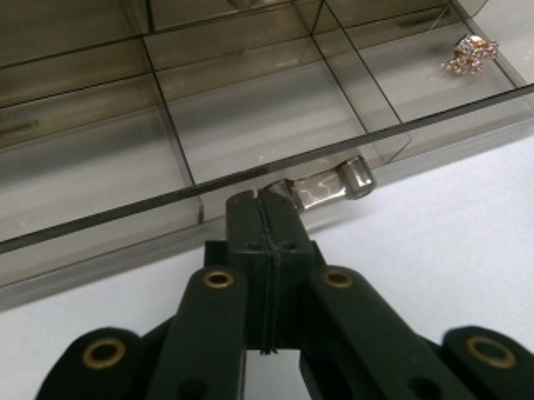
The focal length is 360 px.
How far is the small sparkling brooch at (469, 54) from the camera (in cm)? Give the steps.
Actual size ≈ 1.4 cm
Edge pixels: (457, 42), (480, 65)
Apparent size = √((480 − 457)² + (65 − 42)²) = 33 px
Depth = focal length × actual size ÷ apparent size = 360 × 1.4 ÷ 33 = 15.3 cm
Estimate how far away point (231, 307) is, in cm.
6.1
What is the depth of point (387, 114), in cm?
14.5
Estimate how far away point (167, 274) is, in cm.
11.7
